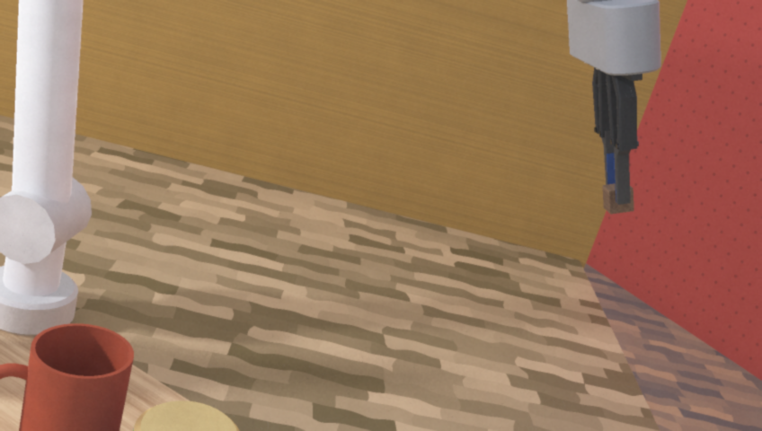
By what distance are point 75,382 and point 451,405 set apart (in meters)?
0.432

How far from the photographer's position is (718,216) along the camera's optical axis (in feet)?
10.363

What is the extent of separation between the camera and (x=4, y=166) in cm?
120.1

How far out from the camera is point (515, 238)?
143.2 centimetres

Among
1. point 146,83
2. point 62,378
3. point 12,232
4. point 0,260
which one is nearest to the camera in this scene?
point 62,378

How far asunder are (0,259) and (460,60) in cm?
68.2

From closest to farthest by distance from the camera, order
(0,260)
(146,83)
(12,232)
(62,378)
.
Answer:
(62,378)
(12,232)
(0,260)
(146,83)

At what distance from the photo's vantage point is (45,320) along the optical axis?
86.7cm

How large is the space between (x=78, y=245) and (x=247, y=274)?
0.646 feet

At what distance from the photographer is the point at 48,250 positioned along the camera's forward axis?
834 mm

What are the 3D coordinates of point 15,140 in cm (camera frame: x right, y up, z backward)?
(-32.7, 6.7, -82.4)

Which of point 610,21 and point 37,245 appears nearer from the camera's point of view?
point 610,21

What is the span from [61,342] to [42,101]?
22.6 cm

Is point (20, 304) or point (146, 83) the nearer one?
point (20, 304)

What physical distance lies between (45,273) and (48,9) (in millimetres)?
249

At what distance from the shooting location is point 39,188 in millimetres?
829

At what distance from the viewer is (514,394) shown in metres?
1.010

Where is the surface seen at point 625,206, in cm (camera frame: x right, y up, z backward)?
(20.3, 0.8, -76.2)

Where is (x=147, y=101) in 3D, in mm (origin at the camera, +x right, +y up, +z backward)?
(-343, 167, -1354)

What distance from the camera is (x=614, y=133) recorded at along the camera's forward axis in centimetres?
73.3

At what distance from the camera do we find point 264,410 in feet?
2.824

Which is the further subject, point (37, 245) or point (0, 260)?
point (0, 260)

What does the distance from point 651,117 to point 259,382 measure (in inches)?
108.30
